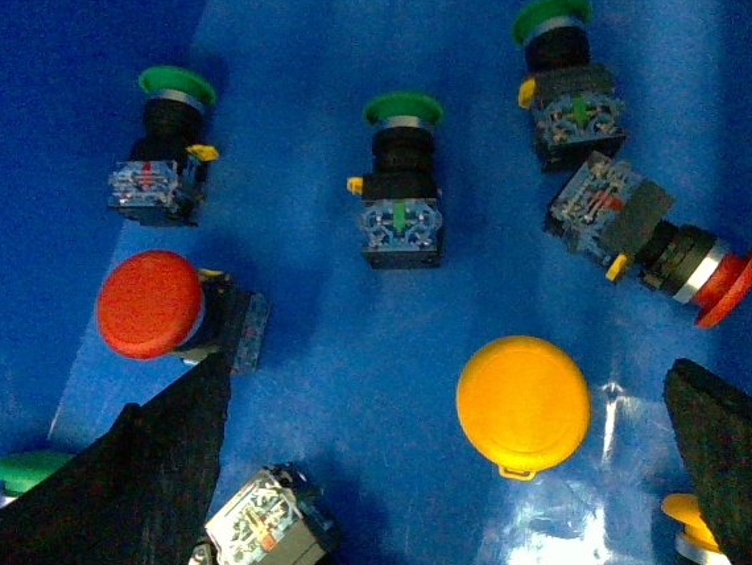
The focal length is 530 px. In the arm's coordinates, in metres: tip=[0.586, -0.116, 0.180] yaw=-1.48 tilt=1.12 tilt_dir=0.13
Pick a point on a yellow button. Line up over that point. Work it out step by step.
Yellow button: at (523, 401)
Spot straight below the gripper: (428, 489)
Offset right in the image ≈ 0.024 m
Offset up in the image ≈ 0.008 m
Image right, in the arm's axes = (cos(yaw), sin(yaw)) = (cos(-1.48), sin(-1.48)) = (0.091, -0.996)
Image up, in the arm's axes = (-sin(yaw), cos(yaw)) = (0.996, 0.091)
Move = offset right · image right + offset up · image up = 0.024 · (0.091, -0.996) + 0.008 · (0.996, 0.091) = (0.010, -0.023) m
Target = tip + move = (0.586, -0.116) + (0.010, -0.023) = (0.596, -0.139) m
Distance to move = √(0.010² + (-0.023)²) = 0.025 m
Lined up before moving (within 0.02 m)? 0.025 ≥ 0.02, so no
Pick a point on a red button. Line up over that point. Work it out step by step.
Red button: at (148, 304)
Spot straight below the gripper: (428, 489)
Offset right in the image ≈ -0.093 m
Offset up in the image ≈ 0.043 m
Image right, in the arm's axes = (cos(yaw), sin(yaw)) = (cos(-1.48), sin(-1.48)) = (0.091, -0.996)
Image up, in the arm's axes = (-sin(yaw), cos(yaw)) = (0.996, 0.091)
Move = offset right · image right + offset up · image up = -0.093 · (0.091, -0.996) + 0.043 · (0.996, 0.091) = (0.034, 0.097) m
Target = tip + move = (0.586, -0.116) + (0.034, 0.097) = (0.620, -0.019) m
Distance to move = √(0.034² + 0.097²) = 0.103 m
Lined up before moving (within 0.02 m)? 0.103 ≥ 0.02, so no
